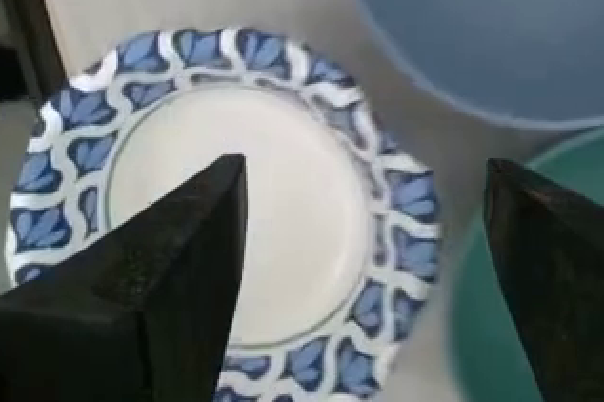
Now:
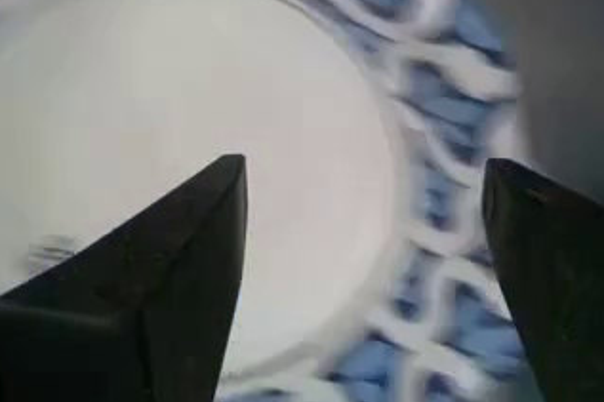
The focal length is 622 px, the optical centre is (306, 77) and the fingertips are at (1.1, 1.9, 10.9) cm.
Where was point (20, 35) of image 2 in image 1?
[127, 141]
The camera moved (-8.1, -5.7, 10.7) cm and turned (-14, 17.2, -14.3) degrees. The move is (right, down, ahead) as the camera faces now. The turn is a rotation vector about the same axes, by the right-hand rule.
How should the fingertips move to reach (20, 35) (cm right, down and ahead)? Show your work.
Match in image 1: (127, 141)
Lens distortion: small
Without the rotation = (127, 141) rotated by (14, -17.2, 14.3) degrees = (-97, -94)
Disparity in y = -94 - 35 = -129 px
Pixels from centre = -94 - 77 = -171 px
Depth = (focal length * move down - pixels from centre * move ahead) / disparity = (622 * (-5.7) - (-171) * 10.7) / (-129) = (-3545.4 - (-1829.7)) / (-129) = -1715.7 / (-129) = 13.3 cm
Right of the camera = (x - centre x) * depth / focal length = (20 - 306) * 13.3 / 622 = -6.1 cm
Down from the camera = (y - centre y) * depth / focal length = (35 - 77) * 13.3 / 622 = -0.9 cm
From the fingertips = (right, down, depth) - fingertips = (-6.1, -0.9, 13.3) - (1.1, 1.9, 10.9) = (-7.2, -2.8, 2.4) cm
Would closing now pinch that exact spot? no
